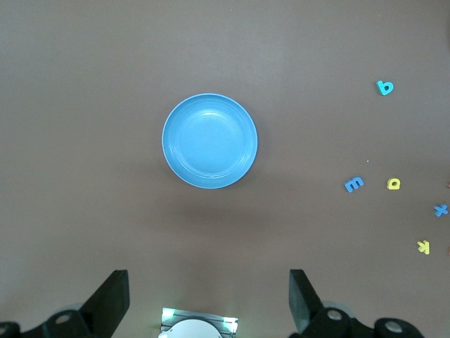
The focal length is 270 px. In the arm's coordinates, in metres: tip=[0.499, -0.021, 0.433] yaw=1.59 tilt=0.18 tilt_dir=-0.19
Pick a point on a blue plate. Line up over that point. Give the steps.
Blue plate: at (209, 136)
Going straight down, the gripper lands at: (229, 147)
Offset right in the image ≈ -0.042 m
Offset up in the image ≈ 0.023 m
Image right, in the arm's axes = (cos(yaw), sin(yaw)) = (cos(1.59), sin(1.59)) = (-0.019, 1.000)
Image up, in the arm's axes = (-sin(yaw), cos(yaw)) = (-1.000, -0.019)
Move = offset right × image right + offset up × image up = -0.042 × (-0.019, 1.000) + 0.023 × (-1.000, -0.019) = (-0.022, -0.042) m
Target = tip + move = (0.499, -0.021) + (-0.022, -0.042) = (0.477, -0.063) m
Length of the move = √((-0.022)² + (-0.042)²) = 0.047 m
Already lined up (within 0.02 m)? 0.047 ≥ 0.02, so no
